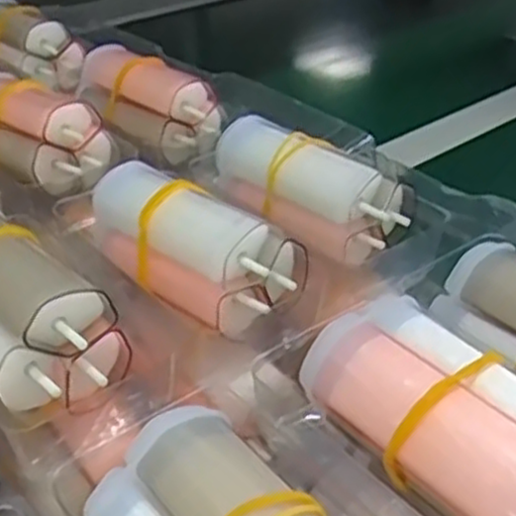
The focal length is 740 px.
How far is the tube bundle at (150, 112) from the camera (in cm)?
30.4
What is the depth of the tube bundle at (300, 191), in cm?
24.7
